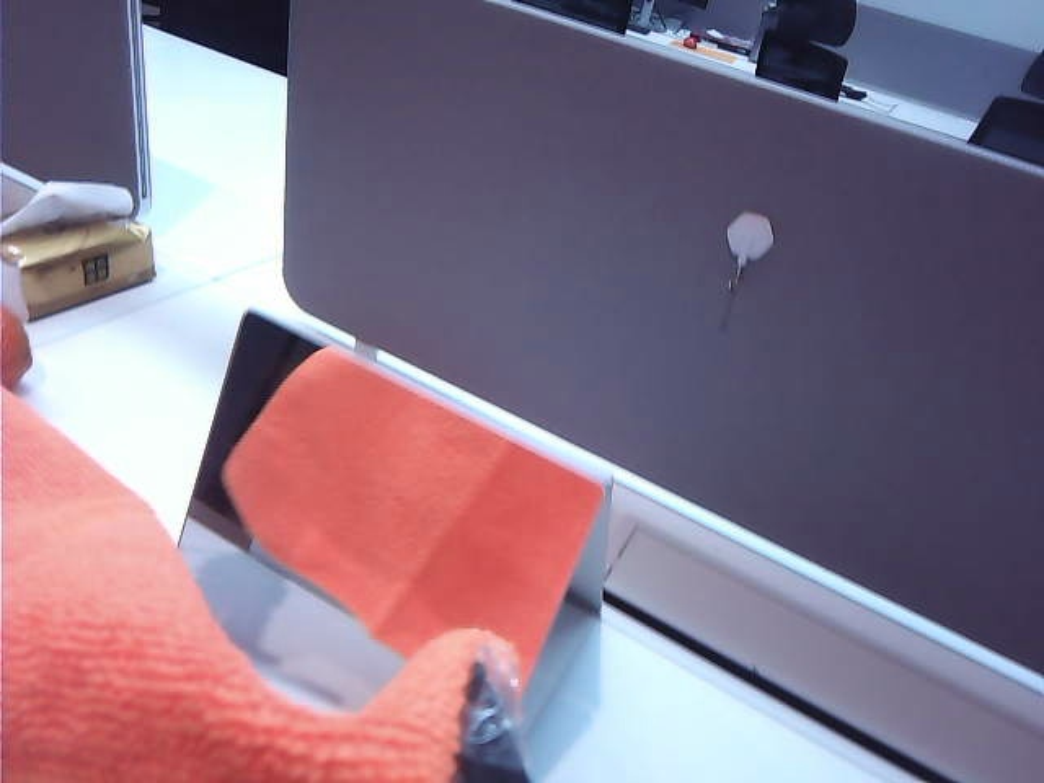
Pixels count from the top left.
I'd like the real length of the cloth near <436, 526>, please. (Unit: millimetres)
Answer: 168
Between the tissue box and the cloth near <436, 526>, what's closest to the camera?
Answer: cloth
